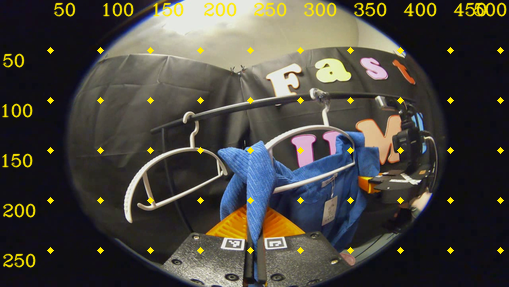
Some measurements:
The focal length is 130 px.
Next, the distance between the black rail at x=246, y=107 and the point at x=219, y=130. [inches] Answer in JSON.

{"estimate_in": 25.0}

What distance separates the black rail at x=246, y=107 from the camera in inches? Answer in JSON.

{"estimate_in": 9.4}

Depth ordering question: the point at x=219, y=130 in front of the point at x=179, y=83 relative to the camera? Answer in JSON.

{"estimate": false}

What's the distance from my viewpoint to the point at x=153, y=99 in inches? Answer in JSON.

{"estimate_in": 18.3}

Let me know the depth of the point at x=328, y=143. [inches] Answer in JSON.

{"estimate_in": 22.5}

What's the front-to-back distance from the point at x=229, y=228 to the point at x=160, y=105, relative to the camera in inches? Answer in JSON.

{"estimate_in": 16.6}

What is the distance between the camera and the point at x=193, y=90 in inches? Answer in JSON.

{"estimate_in": 26.8}

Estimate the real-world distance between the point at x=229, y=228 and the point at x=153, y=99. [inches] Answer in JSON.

{"estimate_in": 28.1}

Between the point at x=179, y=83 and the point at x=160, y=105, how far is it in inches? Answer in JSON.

{"estimate_in": 8.5}

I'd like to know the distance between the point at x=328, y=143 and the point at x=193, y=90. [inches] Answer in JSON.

{"estimate_in": 34.2}

